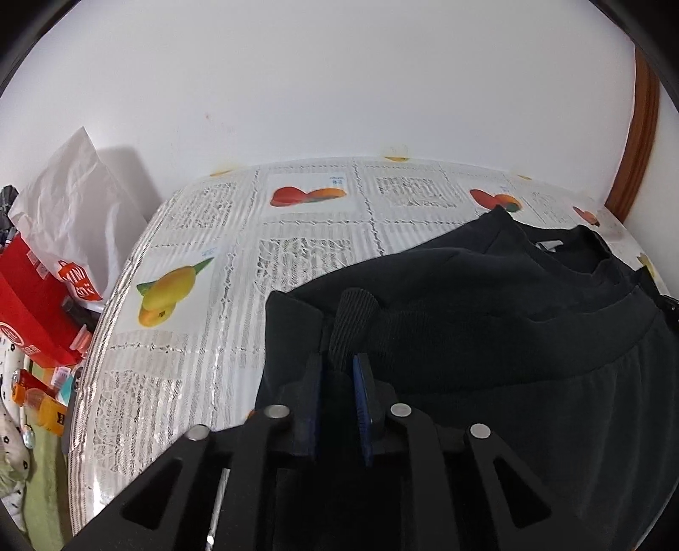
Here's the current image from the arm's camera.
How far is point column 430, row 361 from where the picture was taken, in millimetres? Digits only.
130
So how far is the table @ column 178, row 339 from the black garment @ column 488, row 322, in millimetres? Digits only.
208
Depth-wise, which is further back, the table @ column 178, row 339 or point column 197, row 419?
table @ column 178, row 339
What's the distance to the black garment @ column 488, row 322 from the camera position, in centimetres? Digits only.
14.3
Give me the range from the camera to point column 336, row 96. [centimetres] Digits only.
26.6
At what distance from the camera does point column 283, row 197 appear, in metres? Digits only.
0.268
